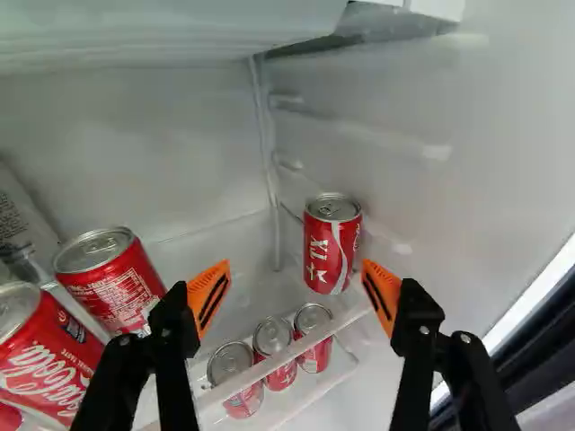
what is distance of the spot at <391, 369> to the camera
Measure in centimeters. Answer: Around 27.1 centimeters.
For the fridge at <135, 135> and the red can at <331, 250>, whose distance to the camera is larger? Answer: That's the fridge.
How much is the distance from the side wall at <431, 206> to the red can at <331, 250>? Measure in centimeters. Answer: Roughly 9.0 centimeters in a straight line.
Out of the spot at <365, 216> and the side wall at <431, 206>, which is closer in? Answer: That's the side wall at <431, 206>.
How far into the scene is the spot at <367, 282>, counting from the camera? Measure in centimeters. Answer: It's about 17.3 centimeters away.
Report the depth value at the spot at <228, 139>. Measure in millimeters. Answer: Approximately 339 millimeters.
